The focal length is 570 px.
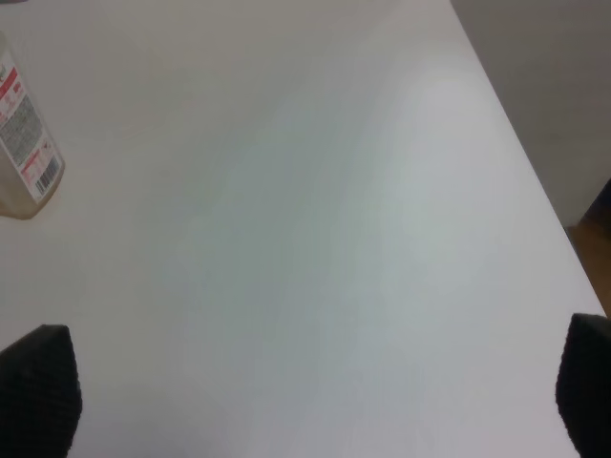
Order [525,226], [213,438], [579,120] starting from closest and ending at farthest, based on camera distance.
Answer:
1. [213,438]
2. [525,226]
3. [579,120]

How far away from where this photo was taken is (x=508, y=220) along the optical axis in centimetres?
42.8

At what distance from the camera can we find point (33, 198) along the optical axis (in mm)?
412

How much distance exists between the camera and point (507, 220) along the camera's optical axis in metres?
0.428

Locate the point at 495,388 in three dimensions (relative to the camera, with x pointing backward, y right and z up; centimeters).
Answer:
(-34.9, 11.5, -9.4)

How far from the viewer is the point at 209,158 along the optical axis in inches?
18.11

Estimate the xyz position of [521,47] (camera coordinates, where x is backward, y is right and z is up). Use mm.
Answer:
(-888, 334, 283)

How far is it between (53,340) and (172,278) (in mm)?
287

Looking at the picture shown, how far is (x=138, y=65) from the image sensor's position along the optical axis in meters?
0.530

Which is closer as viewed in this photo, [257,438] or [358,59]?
[257,438]

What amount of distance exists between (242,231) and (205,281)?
0.048 metres

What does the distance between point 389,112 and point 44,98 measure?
0.973 feet

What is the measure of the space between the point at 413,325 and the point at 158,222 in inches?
7.69

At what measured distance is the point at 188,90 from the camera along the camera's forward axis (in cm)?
51.1

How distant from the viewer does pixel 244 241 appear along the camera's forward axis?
1.349ft

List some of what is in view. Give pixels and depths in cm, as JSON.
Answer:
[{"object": "bottle", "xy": [25, 143], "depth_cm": 38.7}]

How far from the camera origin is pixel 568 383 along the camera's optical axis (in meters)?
0.119

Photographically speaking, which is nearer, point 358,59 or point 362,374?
point 362,374
